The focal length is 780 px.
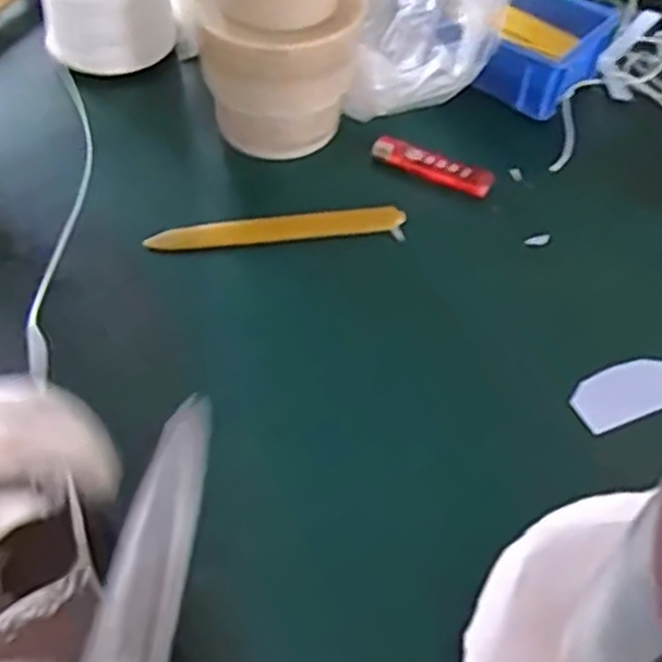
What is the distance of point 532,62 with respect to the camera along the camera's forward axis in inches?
22.34

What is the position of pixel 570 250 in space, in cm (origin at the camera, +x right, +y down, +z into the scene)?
(15.4, -5.5, 51.4)

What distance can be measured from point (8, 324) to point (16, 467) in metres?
0.156

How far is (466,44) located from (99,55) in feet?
0.906

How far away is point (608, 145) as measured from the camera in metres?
0.582

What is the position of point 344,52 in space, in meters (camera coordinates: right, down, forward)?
(0.009, -0.182, 0.488)

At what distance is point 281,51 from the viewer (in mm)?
459

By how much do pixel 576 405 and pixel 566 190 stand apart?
0.176 meters

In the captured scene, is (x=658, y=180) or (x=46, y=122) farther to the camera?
(x=46, y=122)

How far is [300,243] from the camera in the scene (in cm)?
50.6

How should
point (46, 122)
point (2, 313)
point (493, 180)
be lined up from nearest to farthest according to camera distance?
point (2, 313) < point (493, 180) < point (46, 122)

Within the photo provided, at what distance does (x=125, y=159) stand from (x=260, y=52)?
0.453 feet

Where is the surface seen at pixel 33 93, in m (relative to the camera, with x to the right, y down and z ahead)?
(-0.252, -0.201, 0.621)

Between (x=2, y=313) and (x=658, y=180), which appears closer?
(x=2, y=313)

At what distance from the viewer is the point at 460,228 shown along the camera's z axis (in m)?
0.527

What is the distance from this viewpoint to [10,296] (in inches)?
18.14

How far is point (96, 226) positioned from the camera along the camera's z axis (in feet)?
1.609

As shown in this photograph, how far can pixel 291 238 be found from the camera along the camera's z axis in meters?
0.504

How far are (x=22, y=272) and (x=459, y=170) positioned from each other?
29.7 centimetres

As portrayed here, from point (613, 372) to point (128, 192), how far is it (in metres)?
0.323

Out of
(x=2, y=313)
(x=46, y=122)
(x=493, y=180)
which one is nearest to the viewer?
(x=2, y=313)

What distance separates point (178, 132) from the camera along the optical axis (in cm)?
56.3
